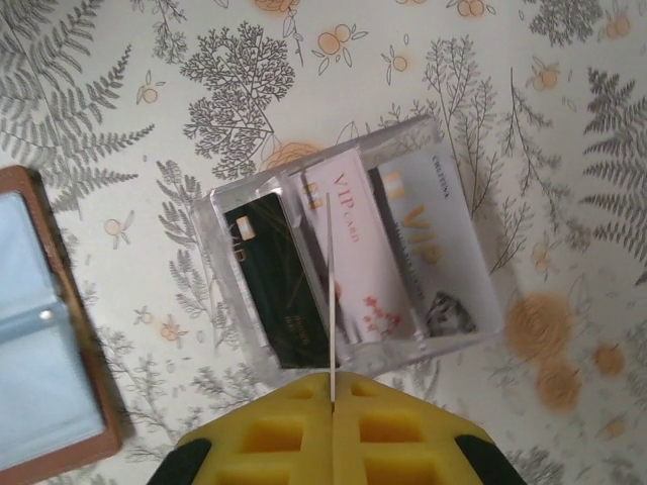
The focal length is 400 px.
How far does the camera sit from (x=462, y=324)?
178 millimetres

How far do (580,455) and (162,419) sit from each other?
261 millimetres

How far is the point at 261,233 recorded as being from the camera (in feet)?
0.616

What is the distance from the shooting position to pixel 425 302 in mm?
185

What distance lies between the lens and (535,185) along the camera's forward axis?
0.241 metres

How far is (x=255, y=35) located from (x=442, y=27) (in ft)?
0.357

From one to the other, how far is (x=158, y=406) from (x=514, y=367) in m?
0.212

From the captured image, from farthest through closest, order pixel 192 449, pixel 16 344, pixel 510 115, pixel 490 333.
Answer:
pixel 510 115 > pixel 16 344 > pixel 490 333 > pixel 192 449

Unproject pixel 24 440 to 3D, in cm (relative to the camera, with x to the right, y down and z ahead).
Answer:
(-15.3, 10.0, 19.8)

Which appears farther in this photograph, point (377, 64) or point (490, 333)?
point (377, 64)

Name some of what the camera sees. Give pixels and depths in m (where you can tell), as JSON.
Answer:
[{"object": "held card", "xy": [331, 303]}, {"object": "clear box", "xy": [258, 187]}, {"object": "white card", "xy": [425, 243], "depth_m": 0.178}, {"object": "dark card", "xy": [268, 288], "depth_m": 0.193}, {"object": "pink card", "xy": [354, 243], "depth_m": 0.179}]

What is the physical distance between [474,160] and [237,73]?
0.146 m

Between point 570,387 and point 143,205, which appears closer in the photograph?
point 143,205

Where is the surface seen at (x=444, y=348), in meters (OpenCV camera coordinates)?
(0.053, 0.048, 0.177)

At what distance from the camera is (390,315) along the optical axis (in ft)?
0.587

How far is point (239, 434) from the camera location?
6.5 cm

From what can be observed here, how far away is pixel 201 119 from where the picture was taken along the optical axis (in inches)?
8.44

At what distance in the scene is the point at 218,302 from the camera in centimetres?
21.9
